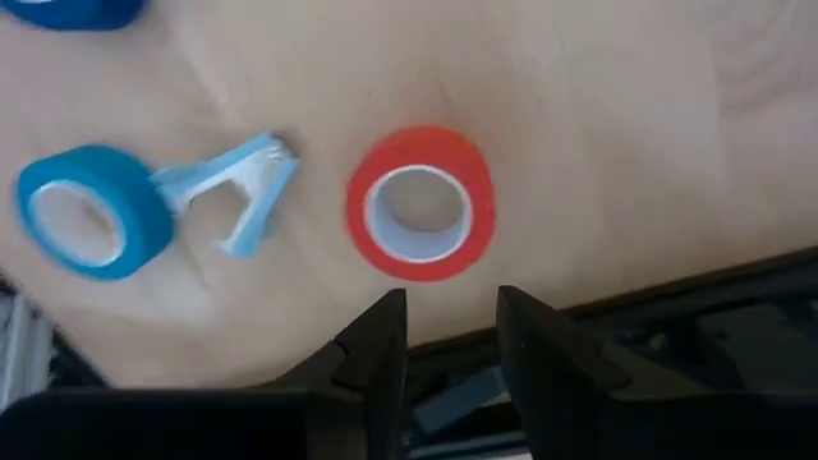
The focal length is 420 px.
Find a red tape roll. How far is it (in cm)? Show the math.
Pixel: (422, 256)
Endpoints: (420, 127), (420, 280)
Size in the image = 280 - 127 = 153 px
Actual size ≈ 6.5 cm
Depth = focal length * actual size / size in the image = 420 * 6.5 / 153 = 17.8 cm
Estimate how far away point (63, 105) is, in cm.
19.4
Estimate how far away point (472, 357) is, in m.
0.21
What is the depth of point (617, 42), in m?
0.15
